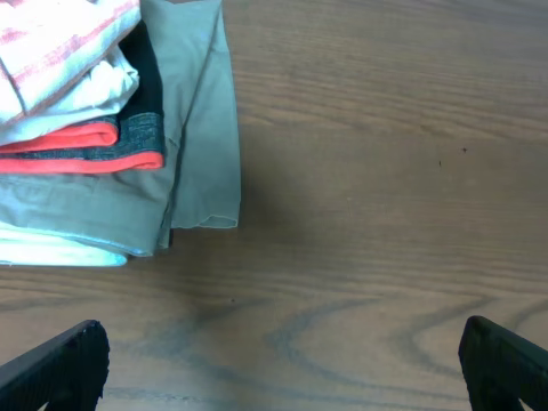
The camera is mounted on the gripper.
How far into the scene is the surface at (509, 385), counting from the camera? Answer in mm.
73 millimetres
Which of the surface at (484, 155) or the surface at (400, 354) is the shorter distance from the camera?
The surface at (400, 354)
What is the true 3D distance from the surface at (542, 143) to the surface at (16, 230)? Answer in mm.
536 millimetres
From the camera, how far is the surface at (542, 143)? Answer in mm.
429 millimetres
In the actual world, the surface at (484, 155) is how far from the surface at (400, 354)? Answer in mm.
243 millimetres
